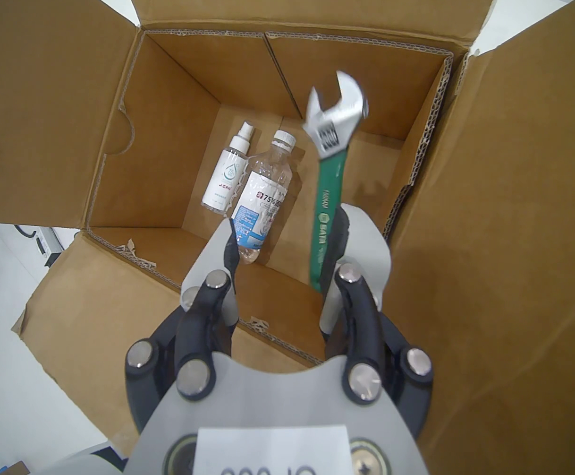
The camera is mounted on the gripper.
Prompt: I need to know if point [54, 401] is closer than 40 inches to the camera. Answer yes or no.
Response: No

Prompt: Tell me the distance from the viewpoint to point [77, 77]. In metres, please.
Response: 0.185 metres

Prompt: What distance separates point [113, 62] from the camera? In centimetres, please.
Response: 20.3 centimetres

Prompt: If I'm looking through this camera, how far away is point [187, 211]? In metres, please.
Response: 0.375 metres

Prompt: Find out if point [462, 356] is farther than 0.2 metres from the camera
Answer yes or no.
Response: No

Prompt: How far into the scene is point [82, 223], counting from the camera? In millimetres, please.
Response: 237 millimetres

